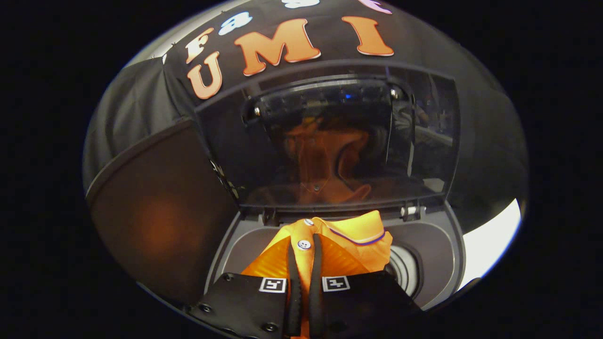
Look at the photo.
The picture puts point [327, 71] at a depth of 50.5 cm.
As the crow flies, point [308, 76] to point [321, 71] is 6.3 cm.
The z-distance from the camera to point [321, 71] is 51.1 cm.
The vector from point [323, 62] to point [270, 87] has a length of 28.2 cm.
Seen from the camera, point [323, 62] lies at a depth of 47.9 cm.
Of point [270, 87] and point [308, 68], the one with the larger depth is point [270, 87].
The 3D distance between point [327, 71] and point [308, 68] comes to 8.5 cm.
